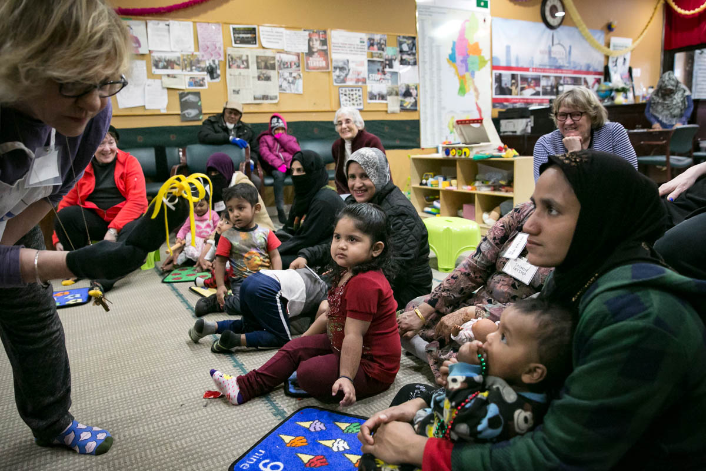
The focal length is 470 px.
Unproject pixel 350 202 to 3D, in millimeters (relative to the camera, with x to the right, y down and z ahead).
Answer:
(-11, -183, 2566)

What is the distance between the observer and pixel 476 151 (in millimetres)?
4547

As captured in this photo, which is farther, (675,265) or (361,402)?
(361,402)

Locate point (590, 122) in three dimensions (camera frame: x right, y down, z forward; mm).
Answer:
(1376, -657, 2699)

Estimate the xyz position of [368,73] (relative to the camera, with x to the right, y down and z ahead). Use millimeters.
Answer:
(203, -2107, 6074)

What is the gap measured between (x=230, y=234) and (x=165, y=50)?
3336mm

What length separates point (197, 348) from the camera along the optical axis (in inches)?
87.3

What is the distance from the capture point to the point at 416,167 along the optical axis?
5.49m

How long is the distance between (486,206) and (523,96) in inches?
135

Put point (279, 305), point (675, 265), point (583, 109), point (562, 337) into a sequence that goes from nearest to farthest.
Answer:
point (562, 337) < point (675, 265) < point (279, 305) < point (583, 109)

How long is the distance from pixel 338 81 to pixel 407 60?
43.3 inches

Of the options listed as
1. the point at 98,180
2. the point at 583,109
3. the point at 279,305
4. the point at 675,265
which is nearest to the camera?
the point at 675,265

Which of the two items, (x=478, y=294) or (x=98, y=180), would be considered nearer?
(x=478, y=294)

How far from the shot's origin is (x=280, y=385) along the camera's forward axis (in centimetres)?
183

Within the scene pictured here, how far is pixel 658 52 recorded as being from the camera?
8.37 m

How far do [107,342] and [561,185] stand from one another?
227cm

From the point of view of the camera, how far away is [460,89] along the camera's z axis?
6727 millimetres

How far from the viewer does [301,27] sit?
5.62 meters

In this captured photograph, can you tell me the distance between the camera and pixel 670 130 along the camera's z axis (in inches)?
189

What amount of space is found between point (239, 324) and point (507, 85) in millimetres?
6197

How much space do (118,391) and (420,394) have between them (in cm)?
125

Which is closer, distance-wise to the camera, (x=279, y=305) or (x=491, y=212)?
(x=279, y=305)

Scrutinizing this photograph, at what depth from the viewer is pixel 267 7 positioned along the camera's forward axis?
5.42 metres
